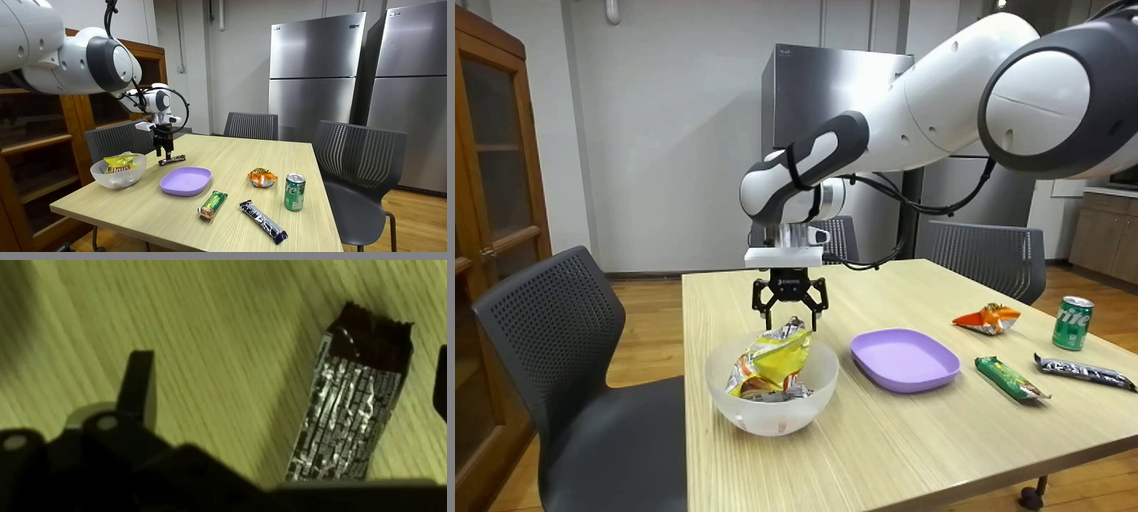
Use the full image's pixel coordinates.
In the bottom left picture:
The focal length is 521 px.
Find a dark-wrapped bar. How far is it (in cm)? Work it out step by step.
Position in the image: (353, 408)
Opposite edges: (311, 389), (391, 411)
Apparent size = sqrt((391 - 311)^2 + (411 - 389)^2) = 83 px
True size: about 2.9 cm
Depth = focal length * true size / apparent size = 521 * 2.9 / 83 = 18.2 cm
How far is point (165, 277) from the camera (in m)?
0.204
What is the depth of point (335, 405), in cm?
18.5
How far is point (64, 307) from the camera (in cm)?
20.9
